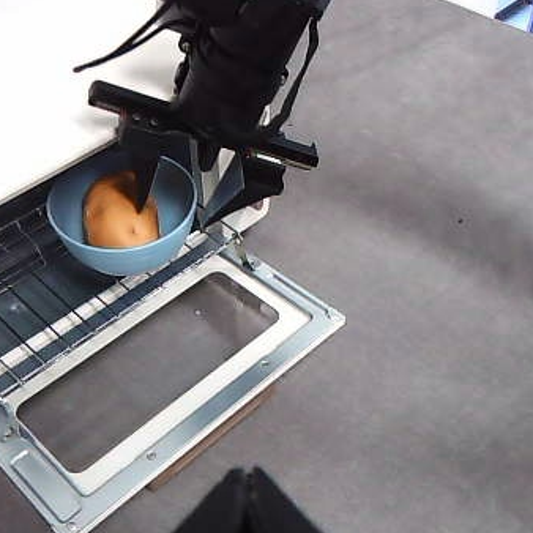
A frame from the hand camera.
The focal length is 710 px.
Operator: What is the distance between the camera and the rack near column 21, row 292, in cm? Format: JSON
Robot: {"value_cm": 65.3}
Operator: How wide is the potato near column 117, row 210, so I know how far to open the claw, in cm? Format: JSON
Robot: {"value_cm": 6.0}
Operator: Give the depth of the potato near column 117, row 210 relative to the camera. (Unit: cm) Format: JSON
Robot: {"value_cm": 58.7}
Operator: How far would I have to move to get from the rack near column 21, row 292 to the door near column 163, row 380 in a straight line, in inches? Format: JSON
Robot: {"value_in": 6.1}
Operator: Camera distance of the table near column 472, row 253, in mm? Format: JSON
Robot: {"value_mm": 714}
